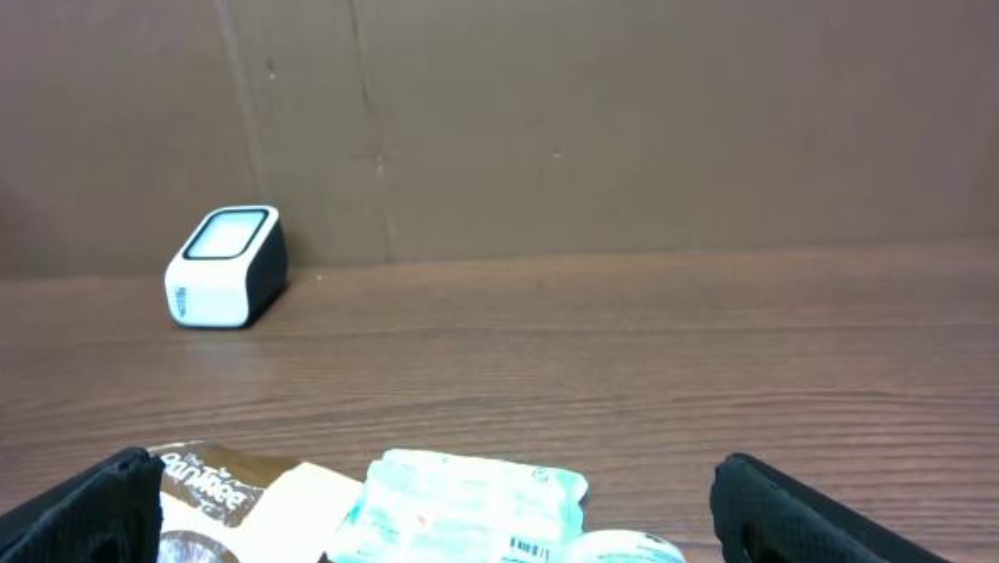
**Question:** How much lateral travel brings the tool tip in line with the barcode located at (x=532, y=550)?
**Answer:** right: 39mm

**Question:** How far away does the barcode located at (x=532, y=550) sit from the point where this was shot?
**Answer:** 262mm

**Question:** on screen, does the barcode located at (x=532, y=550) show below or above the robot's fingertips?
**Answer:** below

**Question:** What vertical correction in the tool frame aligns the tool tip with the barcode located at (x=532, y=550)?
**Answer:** down: 156mm

